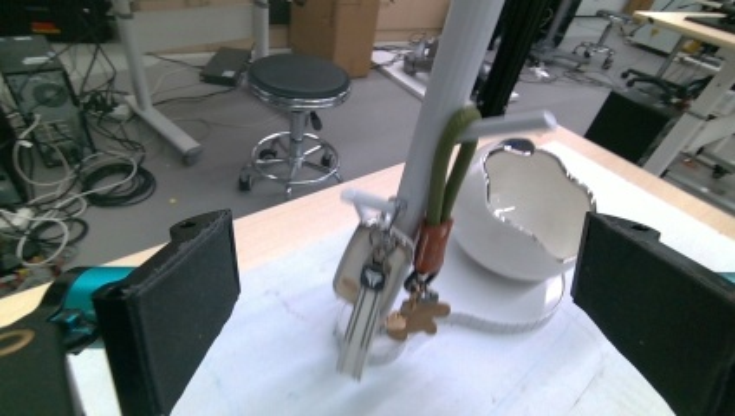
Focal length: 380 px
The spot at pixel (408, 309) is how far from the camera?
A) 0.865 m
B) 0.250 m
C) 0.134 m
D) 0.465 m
B
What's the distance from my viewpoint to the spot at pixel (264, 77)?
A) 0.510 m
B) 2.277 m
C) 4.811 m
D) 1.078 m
D
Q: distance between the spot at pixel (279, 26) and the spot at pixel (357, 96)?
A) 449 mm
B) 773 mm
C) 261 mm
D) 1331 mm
B
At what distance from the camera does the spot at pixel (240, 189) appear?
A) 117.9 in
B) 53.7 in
B
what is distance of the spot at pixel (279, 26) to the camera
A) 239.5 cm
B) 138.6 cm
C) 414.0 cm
A
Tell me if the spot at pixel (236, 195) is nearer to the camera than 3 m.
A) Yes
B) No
A
